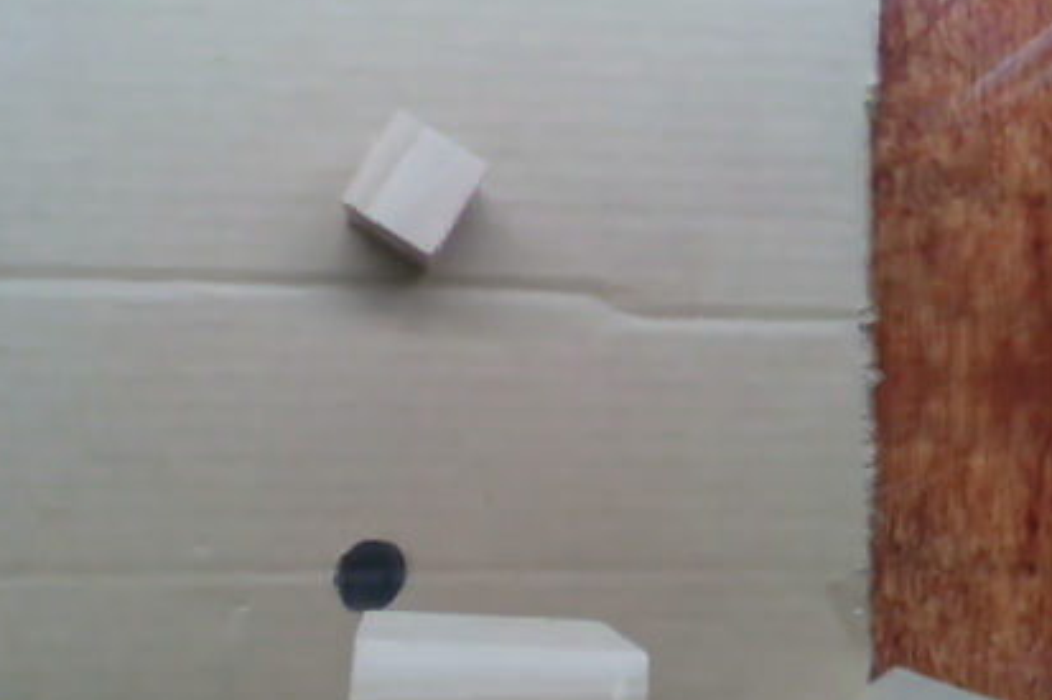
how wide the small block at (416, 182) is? approximately 1.2 in
